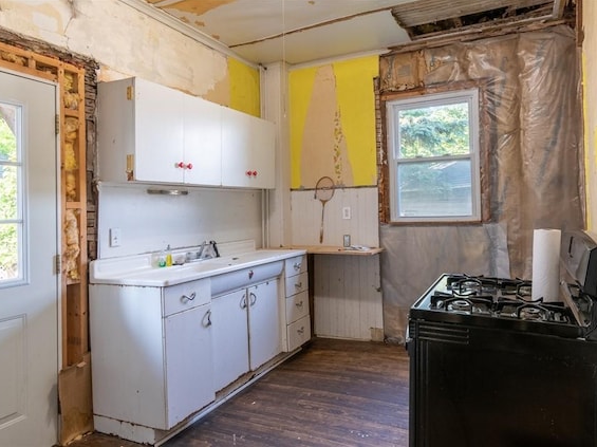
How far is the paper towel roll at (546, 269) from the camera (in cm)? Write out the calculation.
Edges: (547, 229), (545, 302)
Real size: about 29.3 cm
Apparent size = sqrt((547 - 545)^2 + (302 - 229)^2) = 73 px
Focal length: about 390 px
Distance = focal length * real size / apparent size = 390 * 29.3 / 73 = 156.5 cm
